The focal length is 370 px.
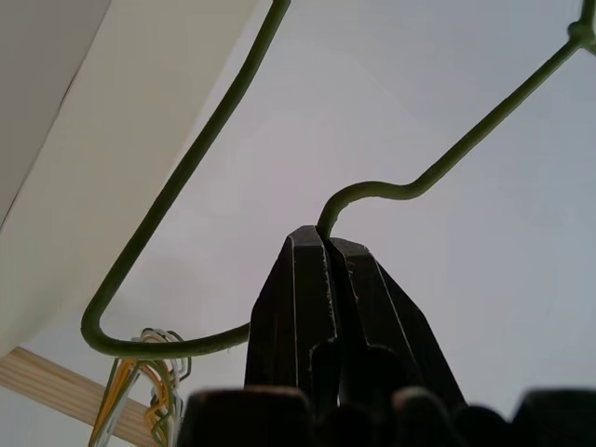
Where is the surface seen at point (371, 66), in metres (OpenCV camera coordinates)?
(0.108, -0.217, 0.511)

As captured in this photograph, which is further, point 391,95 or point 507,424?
point 391,95

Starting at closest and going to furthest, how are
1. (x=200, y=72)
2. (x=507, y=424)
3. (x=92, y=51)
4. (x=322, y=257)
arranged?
(x=507, y=424), (x=322, y=257), (x=92, y=51), (x=200, y=72)

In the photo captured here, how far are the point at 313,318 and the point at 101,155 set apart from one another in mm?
377

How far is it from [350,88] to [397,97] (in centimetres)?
6.8

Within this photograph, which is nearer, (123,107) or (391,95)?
(123,107)

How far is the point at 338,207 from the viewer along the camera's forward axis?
103 mm

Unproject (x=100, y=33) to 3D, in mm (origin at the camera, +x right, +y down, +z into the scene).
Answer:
(-144, -141, 271)

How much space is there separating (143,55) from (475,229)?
19.98 inches

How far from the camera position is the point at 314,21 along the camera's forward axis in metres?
0.490

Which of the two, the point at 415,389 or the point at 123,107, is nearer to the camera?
the point at 415,389

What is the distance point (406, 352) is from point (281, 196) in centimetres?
49.2

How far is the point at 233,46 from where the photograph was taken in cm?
52.5

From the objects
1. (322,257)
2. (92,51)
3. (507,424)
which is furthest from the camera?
(92,51)

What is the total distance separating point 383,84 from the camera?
517 mm

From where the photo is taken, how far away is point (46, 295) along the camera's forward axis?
0.418m

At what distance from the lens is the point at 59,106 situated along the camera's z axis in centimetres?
27.1

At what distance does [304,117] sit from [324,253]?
46.9 cm

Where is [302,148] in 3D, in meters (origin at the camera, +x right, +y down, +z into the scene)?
(0.012, -0.106, 0.531)

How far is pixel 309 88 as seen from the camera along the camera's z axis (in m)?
0.511

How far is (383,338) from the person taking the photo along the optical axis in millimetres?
61

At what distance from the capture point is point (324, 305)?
6.5cm

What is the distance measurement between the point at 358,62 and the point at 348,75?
0.021 meters
